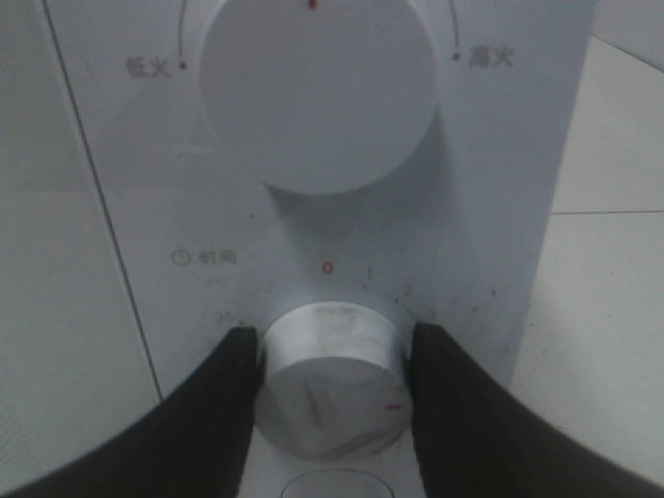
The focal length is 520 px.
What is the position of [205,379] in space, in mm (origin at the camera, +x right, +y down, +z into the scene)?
(-22, 26, 90)

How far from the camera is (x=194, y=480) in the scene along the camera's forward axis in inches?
2.63

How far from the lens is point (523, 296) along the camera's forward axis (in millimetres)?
122

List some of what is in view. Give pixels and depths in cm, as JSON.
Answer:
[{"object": "small silver knob", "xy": [330, 385], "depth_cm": 11.0}, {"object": "large white knob", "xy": [316, 93], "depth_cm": 8.0}]

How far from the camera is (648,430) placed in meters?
0.239

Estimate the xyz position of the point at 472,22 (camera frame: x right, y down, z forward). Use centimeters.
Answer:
(2.4, -3.5, 9.0)

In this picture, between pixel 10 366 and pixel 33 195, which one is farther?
pixel 10 366

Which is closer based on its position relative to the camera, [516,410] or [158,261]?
[516,410]

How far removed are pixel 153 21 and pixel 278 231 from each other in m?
0.046

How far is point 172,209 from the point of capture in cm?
10.7

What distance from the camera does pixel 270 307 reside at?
12.1 centimetres

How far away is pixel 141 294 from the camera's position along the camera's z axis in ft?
0.391

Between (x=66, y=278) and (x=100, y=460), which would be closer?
(x=100, y=460)

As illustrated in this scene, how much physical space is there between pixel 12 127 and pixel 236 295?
0.182 feet

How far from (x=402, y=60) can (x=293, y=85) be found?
0.017 m

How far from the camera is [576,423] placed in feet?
0.797

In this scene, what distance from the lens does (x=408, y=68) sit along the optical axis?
0.258ft

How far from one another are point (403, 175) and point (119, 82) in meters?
0.056
